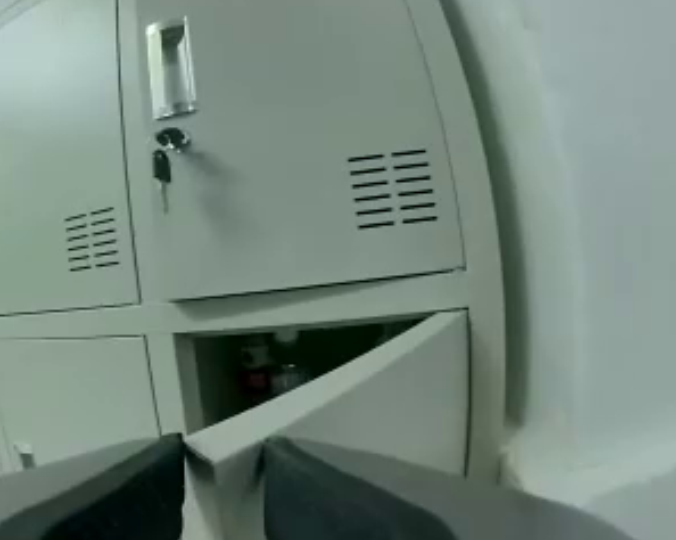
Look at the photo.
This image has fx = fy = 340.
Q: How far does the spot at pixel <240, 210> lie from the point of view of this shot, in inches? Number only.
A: 11.0
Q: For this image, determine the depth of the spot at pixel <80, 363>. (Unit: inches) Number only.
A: 11.5
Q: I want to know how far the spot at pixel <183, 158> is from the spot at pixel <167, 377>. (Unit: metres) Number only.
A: 0.211
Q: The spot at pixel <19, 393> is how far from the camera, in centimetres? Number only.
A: 29.2
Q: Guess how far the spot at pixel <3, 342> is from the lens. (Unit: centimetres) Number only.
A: 28.8
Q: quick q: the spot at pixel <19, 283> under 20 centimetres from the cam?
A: No
